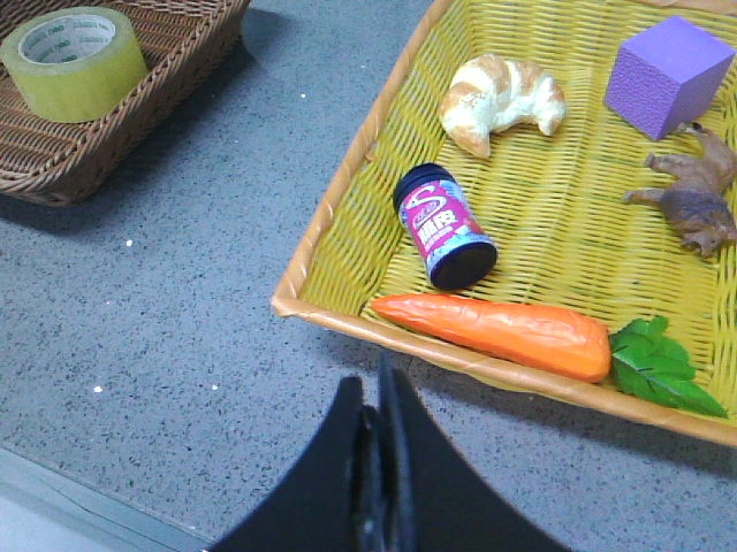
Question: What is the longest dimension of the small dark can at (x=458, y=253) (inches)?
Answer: 3.5 inches

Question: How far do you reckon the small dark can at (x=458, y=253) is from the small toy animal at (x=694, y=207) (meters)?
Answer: 0.172 meters

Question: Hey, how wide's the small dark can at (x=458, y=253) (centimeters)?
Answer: 4.1 centimeters

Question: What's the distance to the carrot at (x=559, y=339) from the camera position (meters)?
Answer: 0.316 meters

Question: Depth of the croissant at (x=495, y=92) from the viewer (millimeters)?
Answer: 447 millimeters

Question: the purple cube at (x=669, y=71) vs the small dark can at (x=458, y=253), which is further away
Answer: The purple cube

